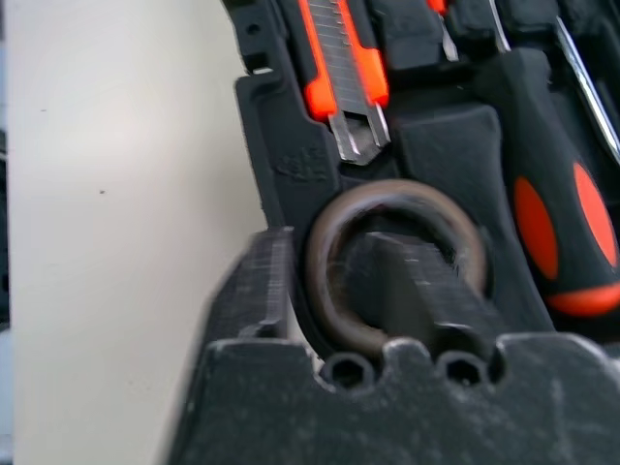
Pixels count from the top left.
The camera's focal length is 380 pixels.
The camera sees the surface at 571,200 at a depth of 120 mm.
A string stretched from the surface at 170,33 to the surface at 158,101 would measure 33 mm.
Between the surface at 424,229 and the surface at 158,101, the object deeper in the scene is the surface at 158,101.
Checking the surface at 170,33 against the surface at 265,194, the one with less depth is the surface at 265,194.
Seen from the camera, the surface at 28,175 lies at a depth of 152 mm.
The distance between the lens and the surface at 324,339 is 114 mm.
